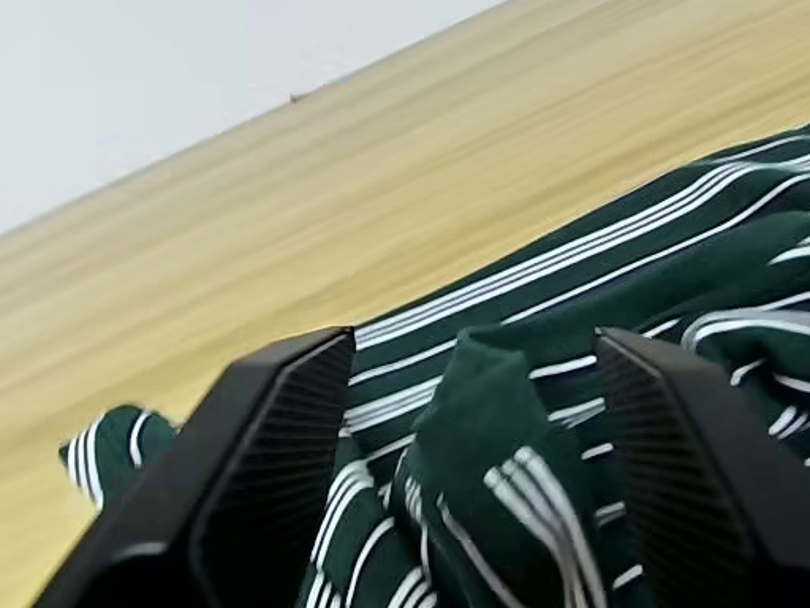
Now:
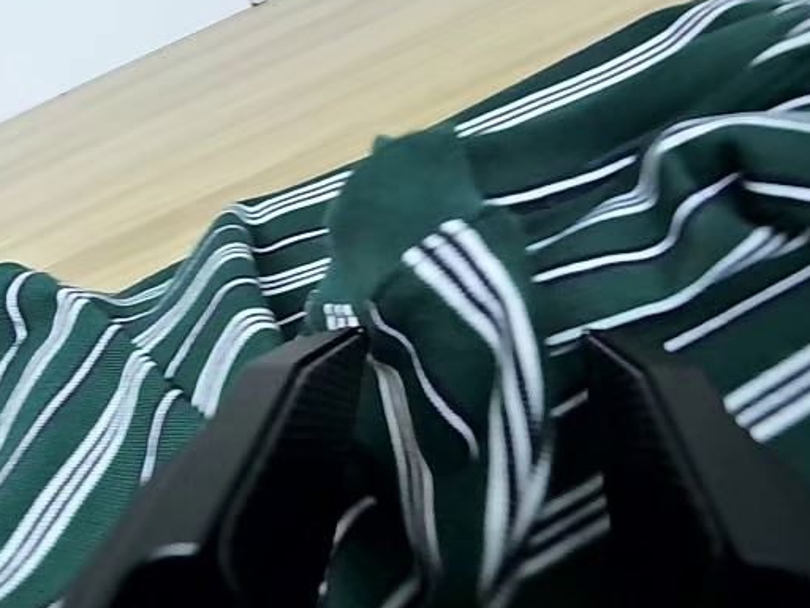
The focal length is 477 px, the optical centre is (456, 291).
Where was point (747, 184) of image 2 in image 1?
[775, 376]
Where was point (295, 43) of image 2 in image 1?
[336, 147]
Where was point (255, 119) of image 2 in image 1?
[305, 230]
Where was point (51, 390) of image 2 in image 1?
hidden
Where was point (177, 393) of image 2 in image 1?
hidden
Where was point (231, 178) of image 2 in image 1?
[289, 294]
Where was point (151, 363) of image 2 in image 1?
hidden
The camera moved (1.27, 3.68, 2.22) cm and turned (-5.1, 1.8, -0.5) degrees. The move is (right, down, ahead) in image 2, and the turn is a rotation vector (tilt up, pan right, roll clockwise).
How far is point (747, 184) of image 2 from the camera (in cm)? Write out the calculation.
Match in image 1: (775, 376)
Lens distortion: small
With the camera's turn undone = (775, 376) rotated by (5.1, -1.8, 0.5) degrees = (750, 334)
Parallax in y = 334 − 184 = 150 px
Pixels from centre = 334 − 291 = 43 px
Depth = (focal length × move down − pixels from centre × move ahead) / parallax = (477 × 3.68 − 43 × 2.22) / 150 = (1755.36 − 95.46) / 150 = 1659.9 / 150 = 11.1 cm
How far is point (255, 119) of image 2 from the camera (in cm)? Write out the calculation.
Match in image 1: (305, 230)
Lens distortion: small
With the camera's turn undone = (305, 230) rotated by (5.1, -1.8, 0.5) degrees = (287, 184)
Parallax in y = 184 − 119 = 65 px
Pixels from centre = 184 − 291 = -107 px
Depth = (focal length × move down − pixels from centre × move ahead) / parallax = (477 × 3.68 − (-107) × 2.22) / 65 = (1755.36 − (-237.54)) / 65 = 1992.9 / 65 = 30.7 cm
